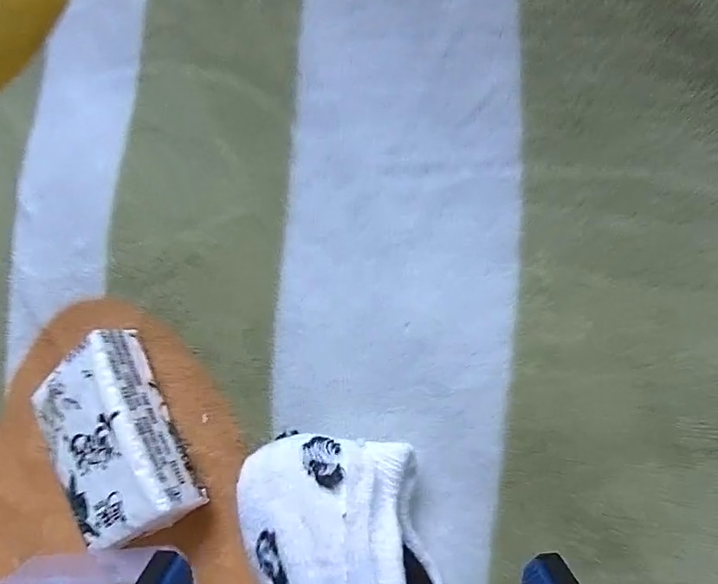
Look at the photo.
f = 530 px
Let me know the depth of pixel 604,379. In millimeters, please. 115
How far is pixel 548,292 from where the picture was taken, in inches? 4.8
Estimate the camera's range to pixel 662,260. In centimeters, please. 11.4
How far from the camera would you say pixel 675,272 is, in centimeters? 11.3
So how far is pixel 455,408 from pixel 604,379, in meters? 0.037
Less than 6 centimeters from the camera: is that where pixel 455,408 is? no
